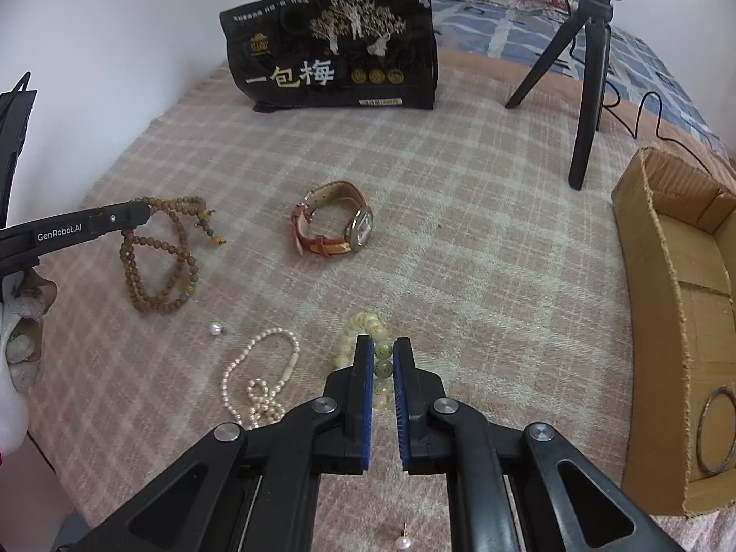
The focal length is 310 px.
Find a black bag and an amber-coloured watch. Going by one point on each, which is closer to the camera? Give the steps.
Black bag: pixel (356, 43), depth: about 25.7 cm
Amber-coloured watch: pixel (359, 229), depth: about 20.6 cm
Depths: 20.6 < 25.7
Answer: amber-coloured watch
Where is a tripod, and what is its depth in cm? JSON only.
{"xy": [593, 87], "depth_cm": 18.7}
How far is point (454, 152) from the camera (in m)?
0.263
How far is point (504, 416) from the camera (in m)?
0.149
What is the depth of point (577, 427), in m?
0.137
